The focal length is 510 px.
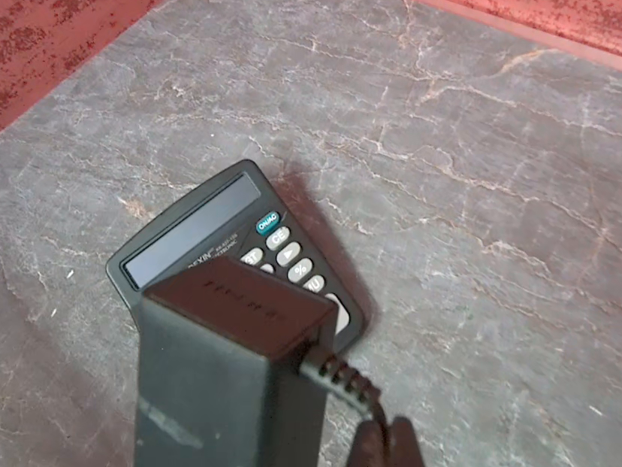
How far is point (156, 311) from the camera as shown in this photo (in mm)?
92

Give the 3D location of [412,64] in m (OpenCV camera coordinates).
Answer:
(0.089, -0.138, 0.417)

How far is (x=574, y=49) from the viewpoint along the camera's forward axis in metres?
0.36

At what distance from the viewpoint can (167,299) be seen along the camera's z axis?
0.306ft

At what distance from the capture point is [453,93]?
0.39 metres

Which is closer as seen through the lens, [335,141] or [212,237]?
[212,237]

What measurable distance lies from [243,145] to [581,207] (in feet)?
0.89

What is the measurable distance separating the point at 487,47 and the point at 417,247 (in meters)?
0.18

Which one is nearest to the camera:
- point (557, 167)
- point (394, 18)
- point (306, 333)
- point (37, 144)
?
point (306, 333)

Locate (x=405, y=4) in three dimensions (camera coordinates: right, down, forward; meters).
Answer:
(0.092, -0.208, 0.459)

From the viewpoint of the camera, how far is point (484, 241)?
31.9 cm

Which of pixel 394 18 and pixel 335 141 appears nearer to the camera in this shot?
pixel 335 141

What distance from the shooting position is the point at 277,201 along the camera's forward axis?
0.36 metres

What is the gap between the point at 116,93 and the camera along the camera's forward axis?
54.1cm

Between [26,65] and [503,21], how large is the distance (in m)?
0.54

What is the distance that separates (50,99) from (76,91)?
0.03 meters

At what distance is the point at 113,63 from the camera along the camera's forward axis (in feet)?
1.88

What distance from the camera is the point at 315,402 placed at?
0.10 metres

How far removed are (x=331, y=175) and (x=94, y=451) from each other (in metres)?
0.22

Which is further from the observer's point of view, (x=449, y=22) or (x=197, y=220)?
(x=449, y=22)

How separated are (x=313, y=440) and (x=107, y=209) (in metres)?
0.40

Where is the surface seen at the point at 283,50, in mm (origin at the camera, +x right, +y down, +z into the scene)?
(-25, -169, 485)

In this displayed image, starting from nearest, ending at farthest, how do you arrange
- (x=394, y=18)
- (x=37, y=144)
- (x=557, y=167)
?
1. (x=557, y=167)
2. (x=394, y=18)
3. (x=37, y=144)
